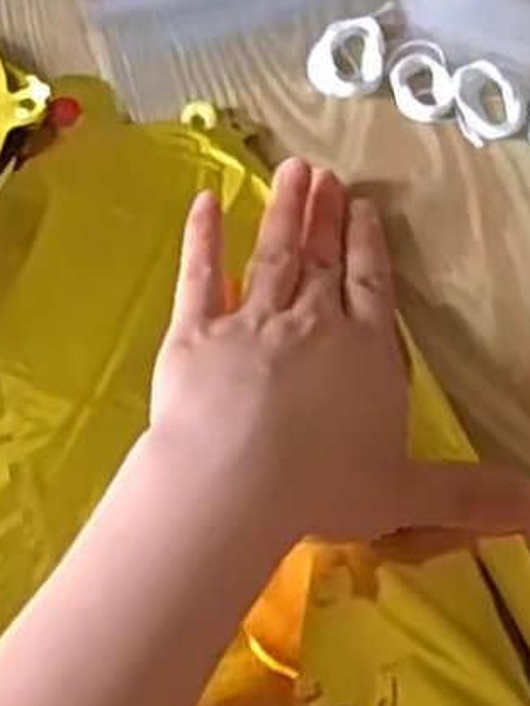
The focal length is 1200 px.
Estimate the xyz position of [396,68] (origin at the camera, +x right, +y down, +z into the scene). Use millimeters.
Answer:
(51, -111, 459)

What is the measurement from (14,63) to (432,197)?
0.181 metres

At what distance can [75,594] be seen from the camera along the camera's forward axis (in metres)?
0.294

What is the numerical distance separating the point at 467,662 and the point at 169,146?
21.4 centimetres

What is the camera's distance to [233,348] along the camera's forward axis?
14.36 inches

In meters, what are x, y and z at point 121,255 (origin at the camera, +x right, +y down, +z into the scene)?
(-0.052, -0.036, 0.439)

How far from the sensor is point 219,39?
0.487m

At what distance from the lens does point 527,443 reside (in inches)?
15.41

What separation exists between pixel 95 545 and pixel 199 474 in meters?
0.030

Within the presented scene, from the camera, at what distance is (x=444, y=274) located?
0.425m

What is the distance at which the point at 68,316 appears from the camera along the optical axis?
1.422 ft

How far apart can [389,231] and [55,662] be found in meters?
0.207

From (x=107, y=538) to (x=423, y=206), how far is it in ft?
0.635

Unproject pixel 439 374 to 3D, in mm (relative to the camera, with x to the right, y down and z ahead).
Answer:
(59, 7, 406)

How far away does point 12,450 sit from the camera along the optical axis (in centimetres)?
41.7

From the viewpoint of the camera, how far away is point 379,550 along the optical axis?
37.9cm

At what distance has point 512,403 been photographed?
39.9cm

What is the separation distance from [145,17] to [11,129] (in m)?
0.076
